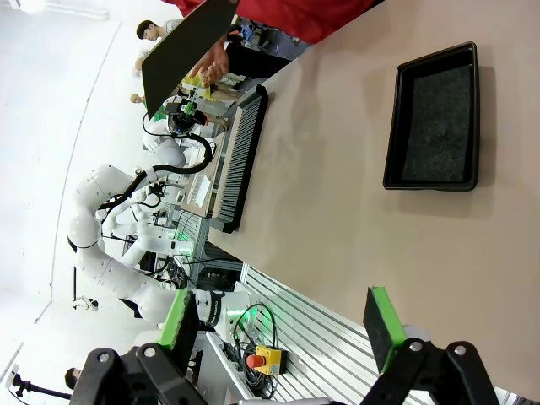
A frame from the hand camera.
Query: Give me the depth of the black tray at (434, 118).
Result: around 13.4 inches
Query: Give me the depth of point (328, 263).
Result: around 20.0 inches
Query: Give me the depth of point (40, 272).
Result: around 167.8 inches
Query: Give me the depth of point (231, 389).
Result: around 36.9 inches
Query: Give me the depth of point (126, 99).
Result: around 182.9 inches
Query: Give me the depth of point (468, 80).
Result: around 11.7 inches
